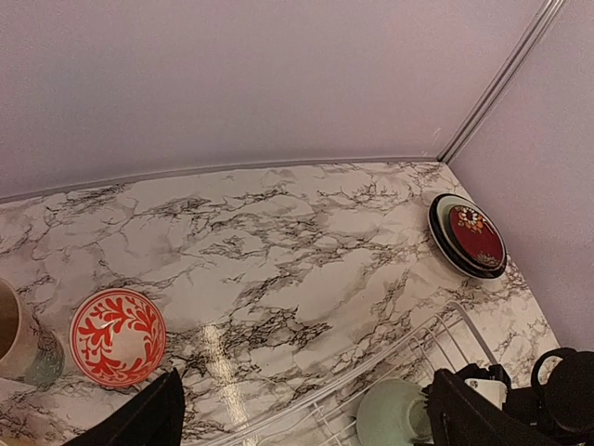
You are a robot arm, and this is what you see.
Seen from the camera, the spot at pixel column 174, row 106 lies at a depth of 43.0 cm.
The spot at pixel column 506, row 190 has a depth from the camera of 70.6 cm.
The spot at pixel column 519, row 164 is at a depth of 65.8 cm.
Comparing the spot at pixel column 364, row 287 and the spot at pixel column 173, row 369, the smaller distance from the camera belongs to the spot at pixel column 173, row 369.
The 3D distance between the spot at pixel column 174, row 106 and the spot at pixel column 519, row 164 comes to 78.3 cm.
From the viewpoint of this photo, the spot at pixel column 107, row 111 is 38.0 cm away.
